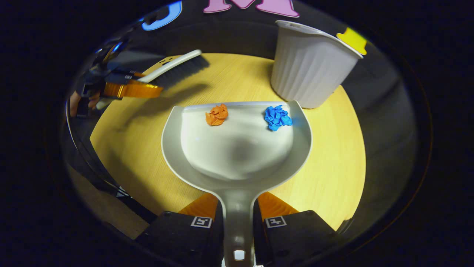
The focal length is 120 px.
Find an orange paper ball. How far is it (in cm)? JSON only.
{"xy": [216, 114], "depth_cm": 18.6}
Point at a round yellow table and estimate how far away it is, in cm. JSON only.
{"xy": [140, 148], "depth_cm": 20.3}
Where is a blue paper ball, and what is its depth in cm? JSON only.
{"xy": [277, 118], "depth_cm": 17.8}
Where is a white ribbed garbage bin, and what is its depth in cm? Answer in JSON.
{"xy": [309, 72], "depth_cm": 14.4}
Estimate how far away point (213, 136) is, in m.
0.185
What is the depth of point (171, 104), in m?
0.259
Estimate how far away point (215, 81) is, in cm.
28.7
